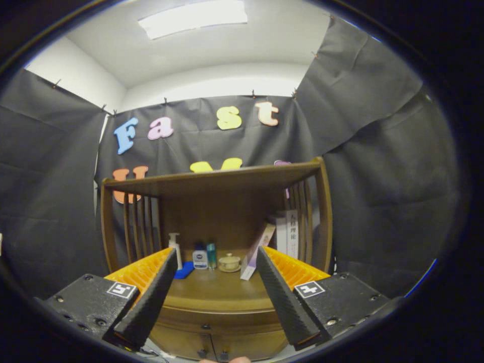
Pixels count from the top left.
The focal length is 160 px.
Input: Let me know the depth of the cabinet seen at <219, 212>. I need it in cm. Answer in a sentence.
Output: The range from the camera to the cabinet seen at <219, 212> is 64.0 centimeters.
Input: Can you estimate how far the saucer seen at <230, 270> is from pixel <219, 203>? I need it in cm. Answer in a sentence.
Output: A string stretched from pixel <219, 203> to the saucer seen at <230, 270> would measure 31.2 centimeters.
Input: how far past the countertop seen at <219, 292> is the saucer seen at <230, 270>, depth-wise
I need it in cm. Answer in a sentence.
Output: The range offset of the saucer seen at <230, 270> beyond the countertop seen at <219, 292> is 14.4 centimeters.
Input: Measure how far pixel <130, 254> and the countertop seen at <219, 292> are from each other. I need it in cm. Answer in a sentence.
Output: The estimated distance from the countertop seen at <219, 292> to pixel <130, 254> is 30.7 centimeters.
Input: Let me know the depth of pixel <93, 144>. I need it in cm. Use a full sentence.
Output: The distance from the camera to pixel <93, 144> comes out to 88.5 centimeters.
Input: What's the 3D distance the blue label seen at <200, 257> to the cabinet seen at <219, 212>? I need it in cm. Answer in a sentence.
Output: The actual distance between the blue label seen at <200, 257> and the cabinet seen at <219, 212> is close to 22.7 centimeters.
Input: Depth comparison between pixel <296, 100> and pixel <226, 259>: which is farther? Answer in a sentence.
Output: When pixel <296, 100> and pixel <226, 259> are compared by camera distance, the farther is pixel <296, 100>.
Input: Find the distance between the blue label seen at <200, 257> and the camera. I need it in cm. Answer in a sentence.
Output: The range from the camera to the blue label seen at <200, 257> is 56.5 centimeters.
